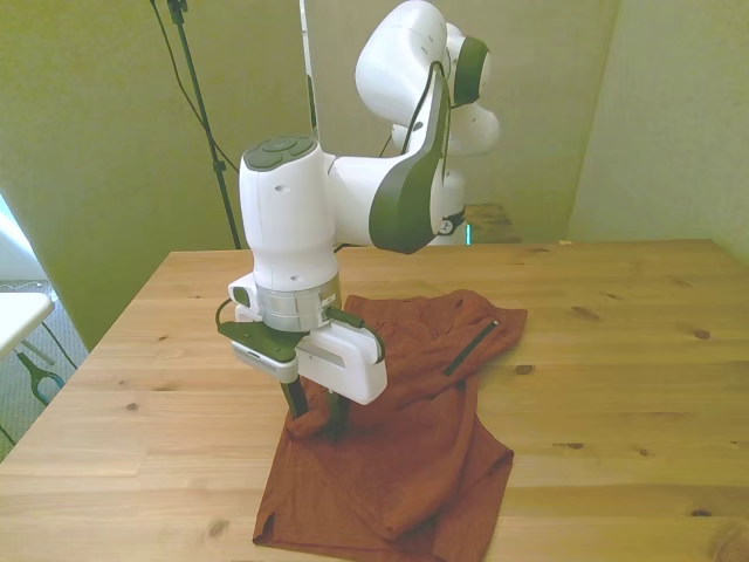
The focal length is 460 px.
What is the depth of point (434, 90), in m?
0.544
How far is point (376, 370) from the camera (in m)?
0.467
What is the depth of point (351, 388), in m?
0.471
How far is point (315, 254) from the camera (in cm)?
43.8
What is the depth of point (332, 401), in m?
0.516
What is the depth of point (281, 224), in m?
0.412
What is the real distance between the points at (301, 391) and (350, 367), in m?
0.156
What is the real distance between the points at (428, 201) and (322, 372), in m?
0.210
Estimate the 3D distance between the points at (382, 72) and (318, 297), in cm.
31.0
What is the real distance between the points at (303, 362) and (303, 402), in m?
0.110
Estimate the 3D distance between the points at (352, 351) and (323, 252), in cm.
10.0
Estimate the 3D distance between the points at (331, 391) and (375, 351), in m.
0.093
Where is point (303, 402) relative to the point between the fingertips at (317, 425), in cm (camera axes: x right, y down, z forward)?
-2.0, -2.5, 1.5
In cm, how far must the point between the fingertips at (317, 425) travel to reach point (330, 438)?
3.6
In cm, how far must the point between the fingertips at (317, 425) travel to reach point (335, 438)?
3.9
